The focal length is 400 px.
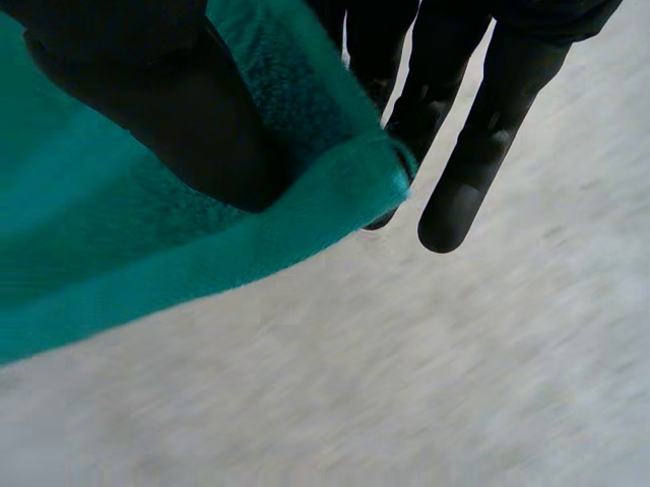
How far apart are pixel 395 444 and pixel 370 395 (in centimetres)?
7.8

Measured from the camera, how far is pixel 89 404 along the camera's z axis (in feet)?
1.573

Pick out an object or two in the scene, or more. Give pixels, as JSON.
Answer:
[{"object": "towel", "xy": [133, 275]}]

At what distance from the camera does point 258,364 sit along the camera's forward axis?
536 mm

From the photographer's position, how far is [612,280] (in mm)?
687

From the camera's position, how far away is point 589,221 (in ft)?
2.271

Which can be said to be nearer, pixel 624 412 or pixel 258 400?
pixel 258 400

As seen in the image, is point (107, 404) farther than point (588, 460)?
No

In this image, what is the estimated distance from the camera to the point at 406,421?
0.571 meters

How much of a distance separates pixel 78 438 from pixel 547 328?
0.685 m

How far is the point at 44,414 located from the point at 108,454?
8.8 cm

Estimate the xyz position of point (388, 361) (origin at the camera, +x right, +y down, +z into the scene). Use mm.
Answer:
(97, 177, 581)

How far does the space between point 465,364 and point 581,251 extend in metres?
0.293

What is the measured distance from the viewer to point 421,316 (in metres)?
0.605

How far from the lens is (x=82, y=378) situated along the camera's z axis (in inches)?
18.99

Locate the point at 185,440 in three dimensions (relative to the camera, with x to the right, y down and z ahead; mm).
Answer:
(-171, 252, 498)

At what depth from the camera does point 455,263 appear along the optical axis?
631 mm

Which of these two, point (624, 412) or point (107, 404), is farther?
point (624, 412)
